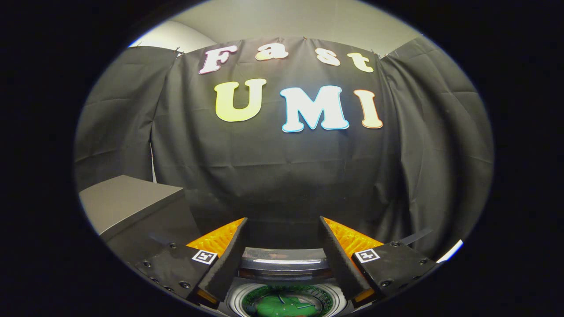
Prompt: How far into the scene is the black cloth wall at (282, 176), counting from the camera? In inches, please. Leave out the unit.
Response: 28.8

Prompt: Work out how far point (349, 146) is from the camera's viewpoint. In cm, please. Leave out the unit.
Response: 71.7

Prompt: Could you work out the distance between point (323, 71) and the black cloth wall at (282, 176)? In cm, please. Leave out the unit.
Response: 77.1

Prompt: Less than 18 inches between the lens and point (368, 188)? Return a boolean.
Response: False

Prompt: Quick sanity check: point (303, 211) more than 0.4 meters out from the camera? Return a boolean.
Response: True

